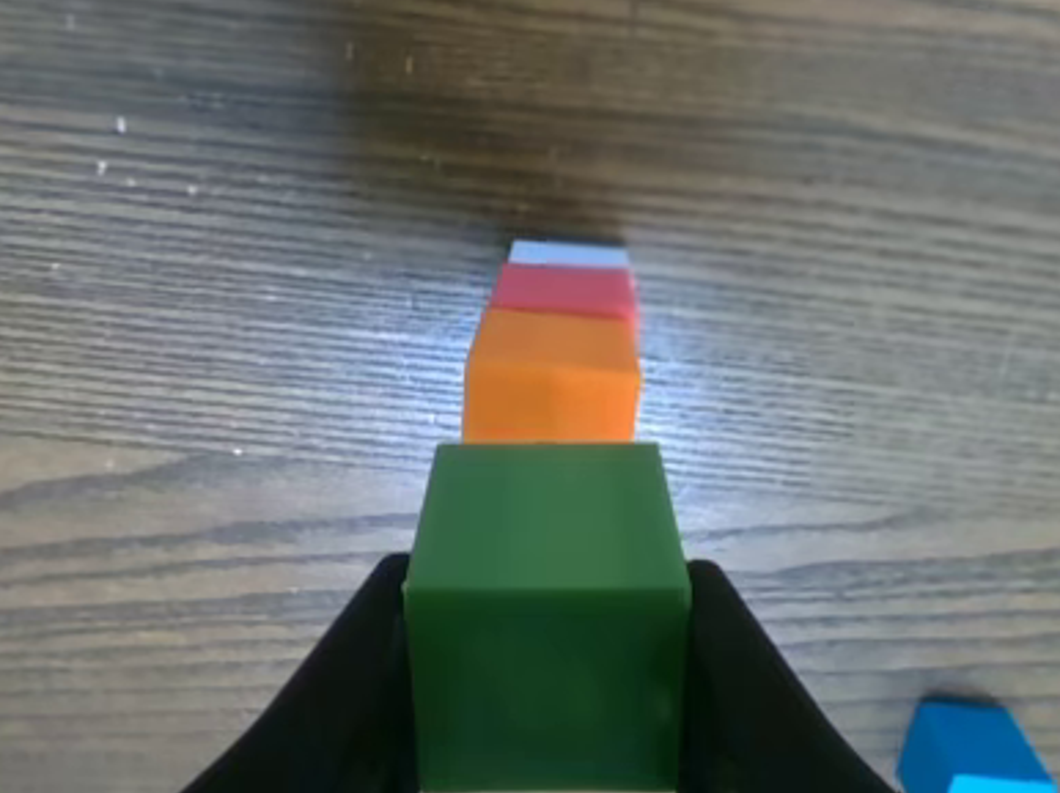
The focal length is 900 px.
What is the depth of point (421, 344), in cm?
21.2
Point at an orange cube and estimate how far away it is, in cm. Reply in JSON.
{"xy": [556, 382], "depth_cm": 13.2}
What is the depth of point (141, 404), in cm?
21.8
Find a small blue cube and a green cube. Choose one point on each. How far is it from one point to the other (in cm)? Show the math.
Small blue cube: at (970, 772), depth ≈ 21.8 cm
Green cube: at (550, 594), depth ≈ 8.0 cm
Difference in the image plane ≈ 13.3 cm
Depth difference = 21.8 - 8.0 = 13.8 cm
Straight-line distance = sqrt(difference in the image plane^2 + depth difference^2) = sqrt(13.3^2 + 13.8^2) = 19.2 cm
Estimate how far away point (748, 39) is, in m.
0.189
